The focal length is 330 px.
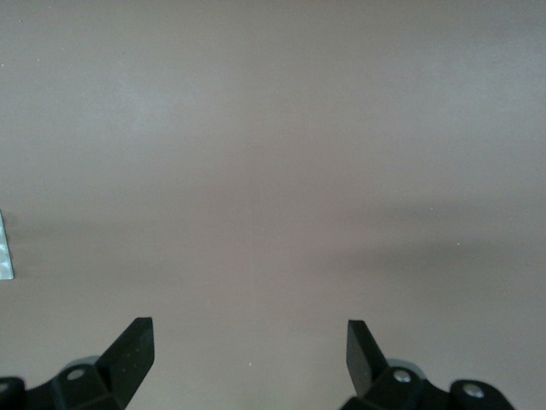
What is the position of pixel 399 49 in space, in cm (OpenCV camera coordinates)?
(19.0, -23.9, 49.9)

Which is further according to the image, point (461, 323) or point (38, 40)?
point (461, 323)

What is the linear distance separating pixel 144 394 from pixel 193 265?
28.7 centimetres

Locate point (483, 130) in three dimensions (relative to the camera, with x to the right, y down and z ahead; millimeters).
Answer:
(330, -120, 518)

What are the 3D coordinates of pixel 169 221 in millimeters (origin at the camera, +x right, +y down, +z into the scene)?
(-181, 26, 563)

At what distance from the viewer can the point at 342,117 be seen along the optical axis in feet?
1.710

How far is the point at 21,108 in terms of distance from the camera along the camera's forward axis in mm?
533

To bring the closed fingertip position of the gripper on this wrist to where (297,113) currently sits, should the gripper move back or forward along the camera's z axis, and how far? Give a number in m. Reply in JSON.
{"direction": "forward", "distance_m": 0.358}

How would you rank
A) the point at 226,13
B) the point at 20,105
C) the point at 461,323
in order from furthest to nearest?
the point at 461,323 → the point at 20,105 → the point at 226,13

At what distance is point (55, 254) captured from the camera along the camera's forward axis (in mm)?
581

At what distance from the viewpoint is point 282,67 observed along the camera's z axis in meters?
0.509

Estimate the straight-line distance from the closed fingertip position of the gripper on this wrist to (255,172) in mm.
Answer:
396

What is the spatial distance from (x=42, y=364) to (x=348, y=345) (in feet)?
2.353

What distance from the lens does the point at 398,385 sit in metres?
0.099

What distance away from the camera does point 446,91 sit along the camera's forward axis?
1.670 ft

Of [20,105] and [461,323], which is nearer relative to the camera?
[20,105]

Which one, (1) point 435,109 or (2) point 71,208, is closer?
(1) point 435,109

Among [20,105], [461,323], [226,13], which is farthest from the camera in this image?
[461,323]

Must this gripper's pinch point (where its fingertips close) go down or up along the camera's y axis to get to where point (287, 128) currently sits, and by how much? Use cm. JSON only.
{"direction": "up", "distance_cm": 18.4}

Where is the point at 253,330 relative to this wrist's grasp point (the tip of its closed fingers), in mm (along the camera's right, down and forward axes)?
(-28, 166, 434)

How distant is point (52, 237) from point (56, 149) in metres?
0.155

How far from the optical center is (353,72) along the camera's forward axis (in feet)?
1.666

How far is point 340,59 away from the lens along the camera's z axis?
1.656 feet

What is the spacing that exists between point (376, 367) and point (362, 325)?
0.088 ft

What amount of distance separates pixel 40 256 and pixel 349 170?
561mm

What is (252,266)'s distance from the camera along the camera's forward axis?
0.574 meters

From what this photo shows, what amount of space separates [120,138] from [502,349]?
759 millimetres
